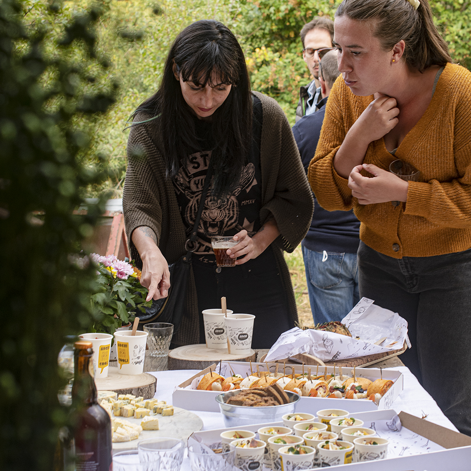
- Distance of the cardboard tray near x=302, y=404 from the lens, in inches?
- Approx. 59.7 inches
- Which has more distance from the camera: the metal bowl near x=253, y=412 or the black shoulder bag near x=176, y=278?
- The black shoulder bag
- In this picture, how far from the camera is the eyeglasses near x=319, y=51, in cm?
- Approx. 290.6 centimetres
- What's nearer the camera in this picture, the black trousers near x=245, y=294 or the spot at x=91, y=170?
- The spot at x=91, y=170
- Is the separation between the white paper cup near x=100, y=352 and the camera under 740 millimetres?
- No
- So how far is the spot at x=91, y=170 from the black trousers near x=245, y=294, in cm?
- Approx. 115.2 centimetres
